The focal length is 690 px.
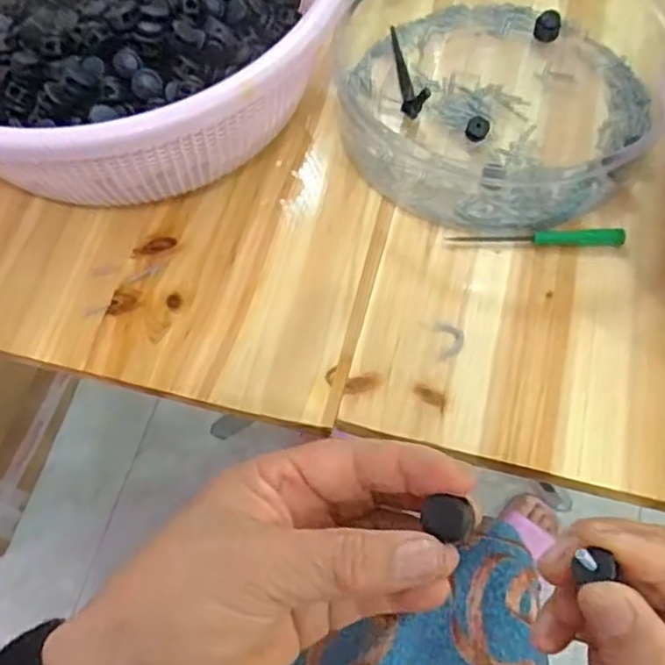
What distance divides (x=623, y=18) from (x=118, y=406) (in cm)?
100.6

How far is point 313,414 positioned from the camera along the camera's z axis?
35.5 cm

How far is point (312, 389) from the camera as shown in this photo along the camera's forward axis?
0.36 m

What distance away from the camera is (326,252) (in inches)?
15.79

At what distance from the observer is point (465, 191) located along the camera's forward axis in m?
0.41

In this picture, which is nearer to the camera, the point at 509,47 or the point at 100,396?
the point at 509,47

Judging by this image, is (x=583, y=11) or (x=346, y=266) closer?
(x=346, y=266)

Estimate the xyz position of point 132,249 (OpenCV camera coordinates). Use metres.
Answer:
(-0.118, -0.049, 0.406)

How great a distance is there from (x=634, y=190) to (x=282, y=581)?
0.32 meters

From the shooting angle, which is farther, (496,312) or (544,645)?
(496,312)

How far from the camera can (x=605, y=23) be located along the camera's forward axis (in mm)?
481

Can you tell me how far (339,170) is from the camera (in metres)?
0.42

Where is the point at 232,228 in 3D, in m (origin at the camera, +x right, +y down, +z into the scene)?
(-0.059, -0.061, 0.408)

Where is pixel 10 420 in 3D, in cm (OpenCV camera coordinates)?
(-44.8, 12.3, 96.3)

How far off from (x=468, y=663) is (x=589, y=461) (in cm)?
26.0

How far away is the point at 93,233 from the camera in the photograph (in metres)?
0.41

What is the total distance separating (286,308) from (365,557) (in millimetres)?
185

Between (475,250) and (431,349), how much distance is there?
69 millimetres

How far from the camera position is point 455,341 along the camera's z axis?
368 mm

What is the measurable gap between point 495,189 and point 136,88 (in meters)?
0.21

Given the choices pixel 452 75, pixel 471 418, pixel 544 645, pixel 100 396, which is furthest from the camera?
pixel 100 396

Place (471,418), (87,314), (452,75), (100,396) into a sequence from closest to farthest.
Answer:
(471,418), (87,314), (452,75), (100,396)

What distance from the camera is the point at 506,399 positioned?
0.35m
